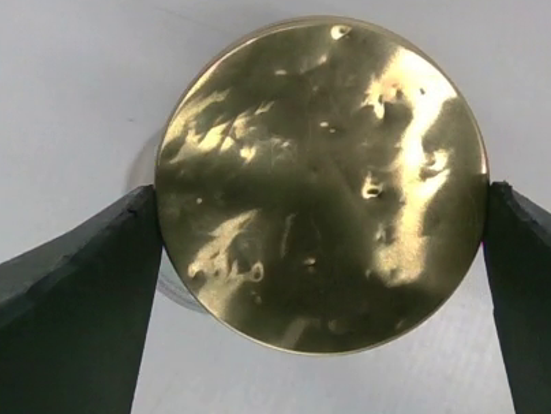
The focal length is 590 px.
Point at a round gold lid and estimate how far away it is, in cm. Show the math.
Location: (322, 172)
Edge pixels: (203, 306), (440, 70)
Apparent size = √((440 − 203)² + (306 − 70)²) = 334 px
Actual size ≈ 7.9 cm
Distance from the camera = focal length × actual size ÷ apparent size = 590 × 7.9 ÷ 334 = 14.0 cm
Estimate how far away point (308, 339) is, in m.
0.141
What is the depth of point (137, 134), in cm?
28.7
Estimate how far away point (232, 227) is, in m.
0.138
